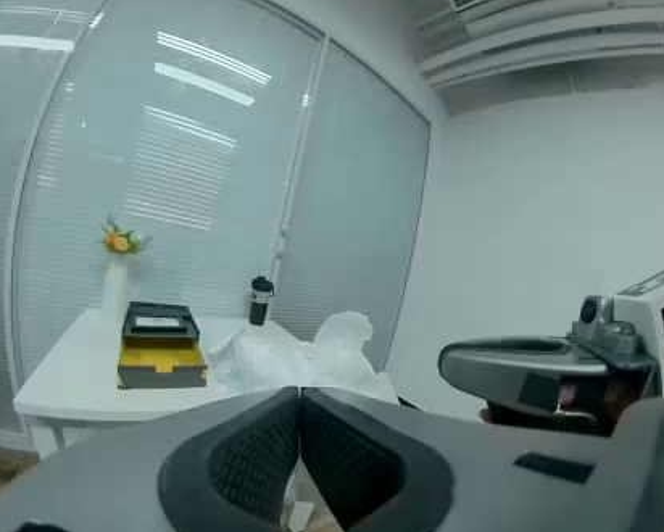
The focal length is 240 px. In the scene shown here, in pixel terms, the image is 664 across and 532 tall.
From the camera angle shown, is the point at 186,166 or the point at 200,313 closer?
the point at 186,166

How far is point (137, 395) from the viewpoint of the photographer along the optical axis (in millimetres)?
357

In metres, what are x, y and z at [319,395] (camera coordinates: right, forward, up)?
(-0.004, 0.098, -0.056)

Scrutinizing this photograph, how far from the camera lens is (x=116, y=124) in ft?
2.025

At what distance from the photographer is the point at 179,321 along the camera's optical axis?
60.2cm

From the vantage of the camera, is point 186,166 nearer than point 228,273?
Yes

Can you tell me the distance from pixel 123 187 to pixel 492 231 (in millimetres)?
1991

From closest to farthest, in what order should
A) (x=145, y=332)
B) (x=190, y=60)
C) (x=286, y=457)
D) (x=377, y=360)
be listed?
(x=286, y=457), (x=145, y=332), (x=190, y=60), (x=377, y=360)

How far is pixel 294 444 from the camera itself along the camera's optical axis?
0.093 metres

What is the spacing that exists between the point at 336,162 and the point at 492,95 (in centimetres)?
158.2

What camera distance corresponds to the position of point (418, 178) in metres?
1.760

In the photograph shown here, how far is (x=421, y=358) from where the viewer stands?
159.2cm

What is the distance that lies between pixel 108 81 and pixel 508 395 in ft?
4.231

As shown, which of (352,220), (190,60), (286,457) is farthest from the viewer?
(352,220)

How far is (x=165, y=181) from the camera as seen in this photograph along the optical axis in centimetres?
77.3

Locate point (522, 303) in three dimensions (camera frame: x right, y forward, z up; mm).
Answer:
(1145, 1285, -219)

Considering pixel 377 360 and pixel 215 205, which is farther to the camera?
pixel 377 360

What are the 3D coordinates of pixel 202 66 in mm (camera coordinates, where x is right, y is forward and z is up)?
(-526, 777, 867)

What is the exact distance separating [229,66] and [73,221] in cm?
92.4

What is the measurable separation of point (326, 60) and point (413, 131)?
2.764 feet

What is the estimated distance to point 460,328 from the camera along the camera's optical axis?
1487 millimetres

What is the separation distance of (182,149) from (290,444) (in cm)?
105.6

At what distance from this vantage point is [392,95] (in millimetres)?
1528
